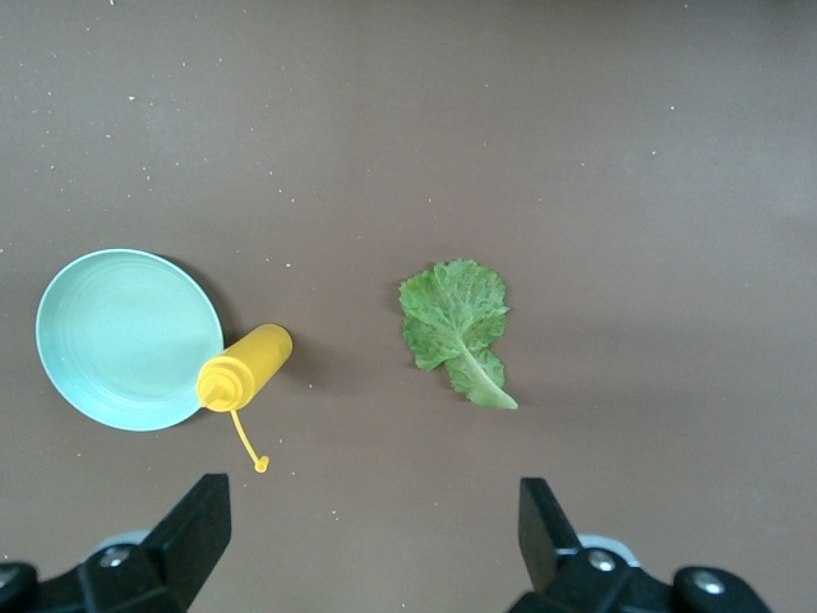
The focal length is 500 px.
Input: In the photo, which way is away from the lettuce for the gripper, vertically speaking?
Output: down
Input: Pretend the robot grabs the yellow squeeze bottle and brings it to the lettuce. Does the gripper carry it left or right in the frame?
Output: right
